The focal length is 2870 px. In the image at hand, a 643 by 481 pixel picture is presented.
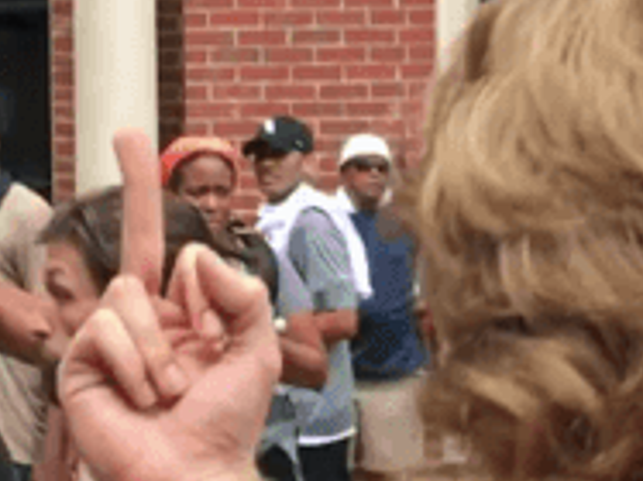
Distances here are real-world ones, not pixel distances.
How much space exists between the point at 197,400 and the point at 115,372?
1.9 inches

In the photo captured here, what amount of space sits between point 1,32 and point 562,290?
34.5 ft

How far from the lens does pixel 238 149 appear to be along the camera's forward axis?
1092 centimetres

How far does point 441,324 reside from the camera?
4.92ft

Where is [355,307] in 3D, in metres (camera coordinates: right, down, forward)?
(0.12, 0.23, 10.05)

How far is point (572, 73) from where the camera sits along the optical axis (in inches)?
57.3

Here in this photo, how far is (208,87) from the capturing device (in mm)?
11021

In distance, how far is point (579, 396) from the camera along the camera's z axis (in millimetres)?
1402

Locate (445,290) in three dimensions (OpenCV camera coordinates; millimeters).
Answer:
(64, 26, 1488)

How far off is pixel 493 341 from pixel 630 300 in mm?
90

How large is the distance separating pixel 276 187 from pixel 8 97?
1.71 meters

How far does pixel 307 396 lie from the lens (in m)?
9.78

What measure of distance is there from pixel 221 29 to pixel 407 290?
1384mm

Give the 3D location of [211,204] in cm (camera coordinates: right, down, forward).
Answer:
(-34, -11, 888)

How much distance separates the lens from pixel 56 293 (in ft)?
16.0

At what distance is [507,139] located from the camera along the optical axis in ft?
4.79

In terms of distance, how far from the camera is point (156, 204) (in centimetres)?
190
